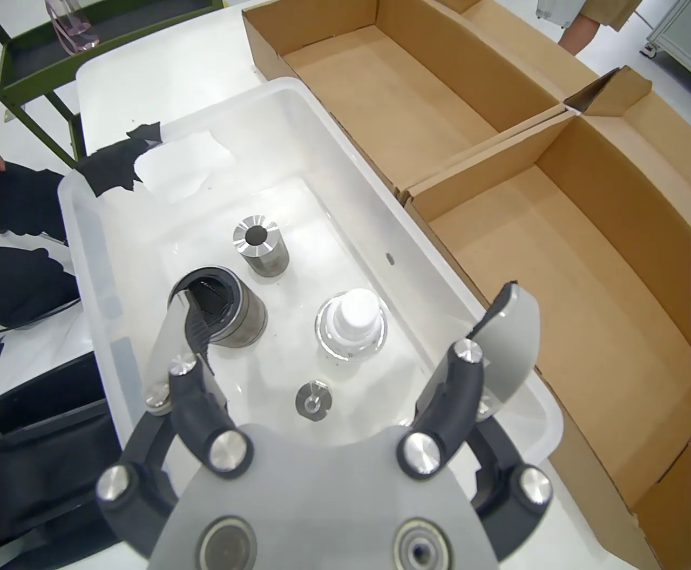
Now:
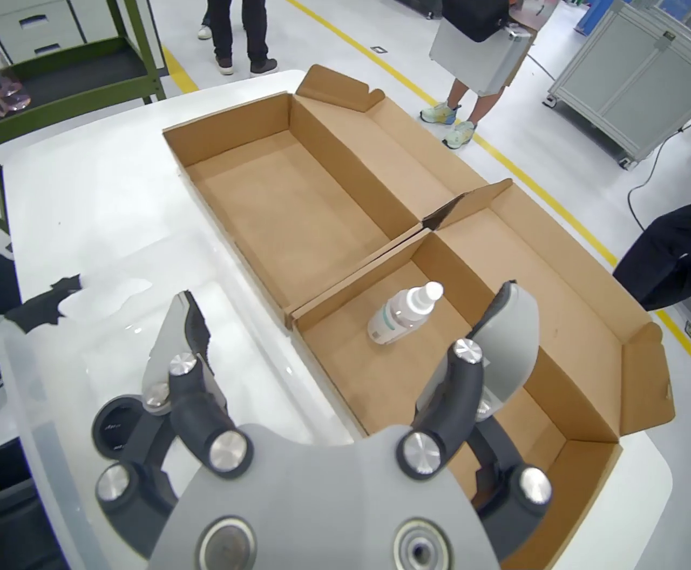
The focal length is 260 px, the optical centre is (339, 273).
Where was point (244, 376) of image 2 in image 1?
[334, 278]
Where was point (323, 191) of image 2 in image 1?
[420, 87]
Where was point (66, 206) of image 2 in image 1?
[141, 104]
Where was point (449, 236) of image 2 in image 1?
[597, 125]
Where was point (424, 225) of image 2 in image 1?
[568, 106]
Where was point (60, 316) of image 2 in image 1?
[136, 180]
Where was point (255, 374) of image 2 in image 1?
[346, 277]
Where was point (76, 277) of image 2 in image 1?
[157, 125]
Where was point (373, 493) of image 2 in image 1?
on the gripper
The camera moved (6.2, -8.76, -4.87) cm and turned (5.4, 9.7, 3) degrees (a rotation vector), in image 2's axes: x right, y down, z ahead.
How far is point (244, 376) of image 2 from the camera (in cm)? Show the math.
Same point in image 1: (334, 278)
Lens distortion: small
Corrected for the turn = (334, 278) rotated by (-5.4, -9.7, -3) degrees = (290, 304)
Shift in y = 304 - 376 = -72 px
Pixels from centre = 304 - 273 = 31 px
Depth = (focal length * move down - pixels from centre * move ahead) / shift = (260 * (-8.76) - 31 * (-4.87)) / (-72) = (-2277.6 - (-150.97)) / (-72) = -2126.63 / (-72) = 29.5 cm
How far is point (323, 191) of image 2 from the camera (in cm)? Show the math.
Same point in image 1: (420, 87)
Lens distortion: too large to triangulate
Estimated depth ~ 41.7 cm
